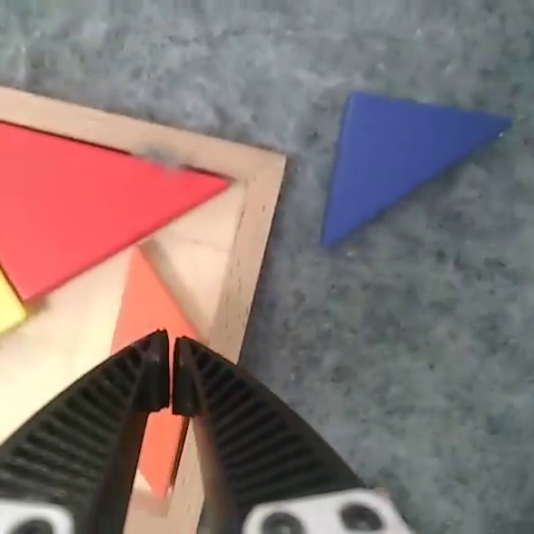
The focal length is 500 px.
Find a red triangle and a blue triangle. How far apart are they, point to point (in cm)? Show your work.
Red triangle: pixel (61, 195), depth ≈ 15.1 cm
Blue triangle: pixel (387, 161), depth ≈ 14.9 cm
Offset across the image ≈ 9.7 cm
Depth offset = 15.1 − 14.9 = 0.2 cm
Straight-line distance = √(offset across the image² + depth offset²) = √(9.7² + 0.2²) = 9.7 cm
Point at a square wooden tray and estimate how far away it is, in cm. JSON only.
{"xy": [257, 238], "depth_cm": 15.0}
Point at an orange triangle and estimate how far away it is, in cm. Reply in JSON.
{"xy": [140, 306], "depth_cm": 15.6}
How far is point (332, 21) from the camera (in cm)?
15.5
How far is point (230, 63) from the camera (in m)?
0.157
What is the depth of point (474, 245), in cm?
15.6
